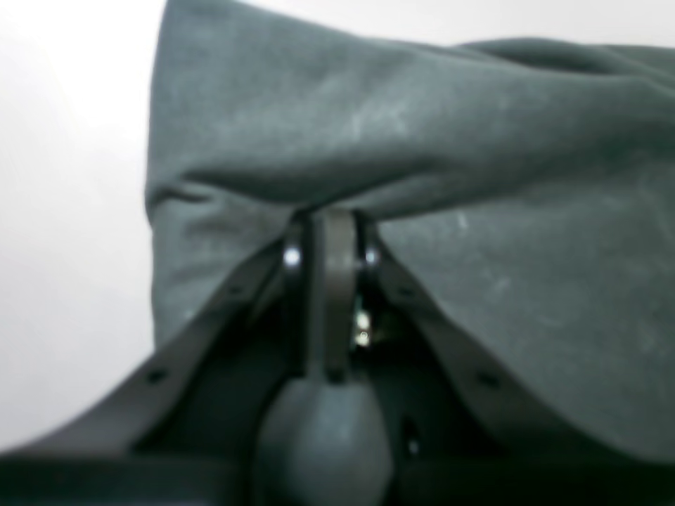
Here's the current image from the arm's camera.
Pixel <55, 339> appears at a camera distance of 108 mm.
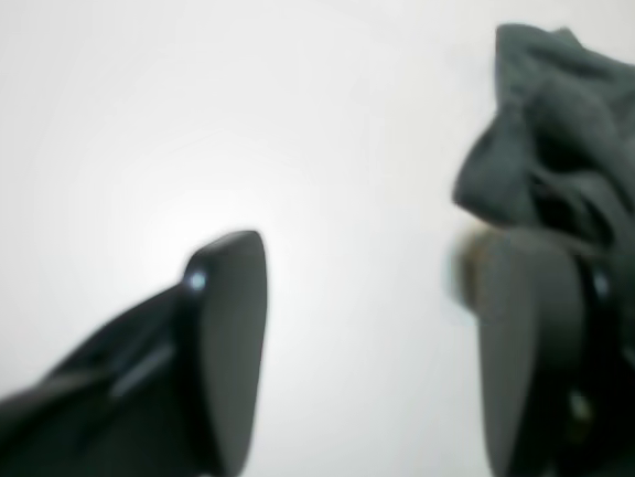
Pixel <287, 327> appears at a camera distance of 236 mm.
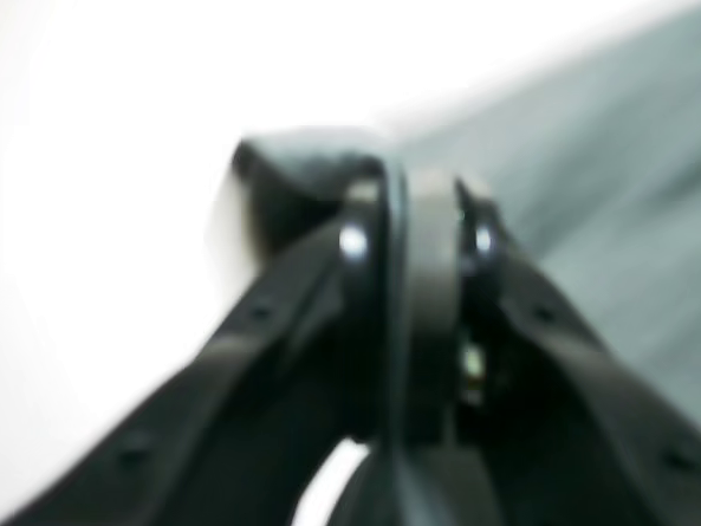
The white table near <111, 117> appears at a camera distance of 298 mm.
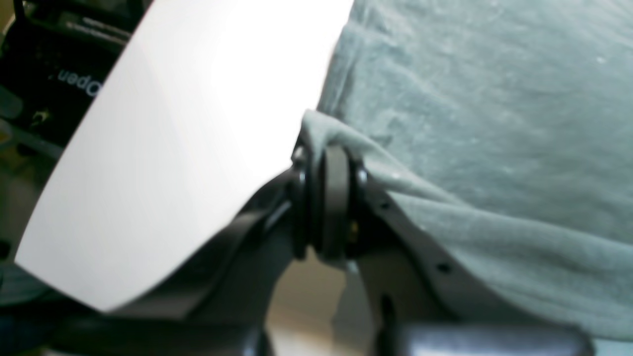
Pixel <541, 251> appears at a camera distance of 185 mm.
